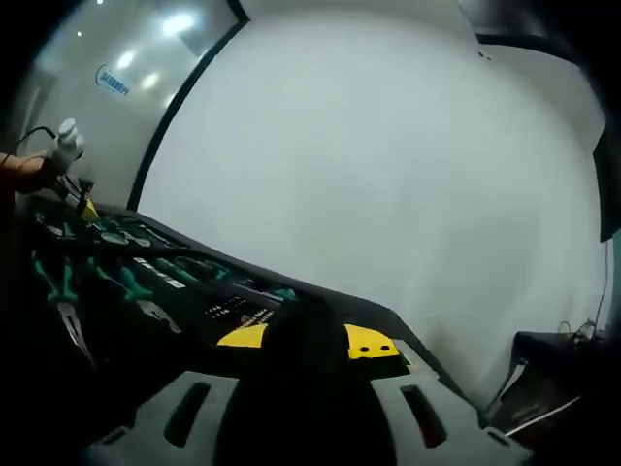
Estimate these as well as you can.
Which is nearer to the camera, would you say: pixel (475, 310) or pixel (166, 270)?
pixel (166, 270)
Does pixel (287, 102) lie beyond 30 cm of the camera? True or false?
true
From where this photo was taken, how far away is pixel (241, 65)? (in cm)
about 76.7 cm
